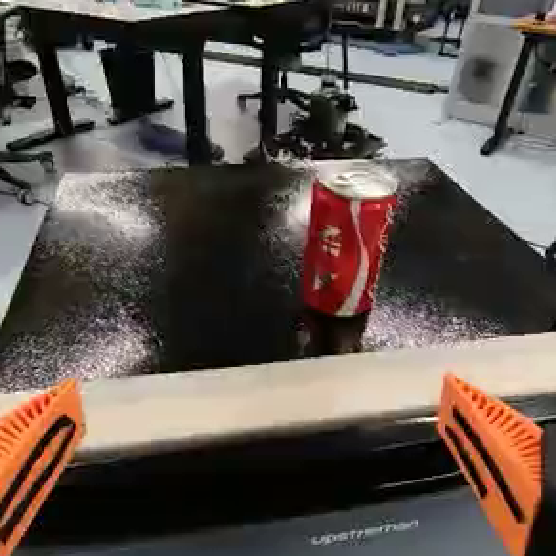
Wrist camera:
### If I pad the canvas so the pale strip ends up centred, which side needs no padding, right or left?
right

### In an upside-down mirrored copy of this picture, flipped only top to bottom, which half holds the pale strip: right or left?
left

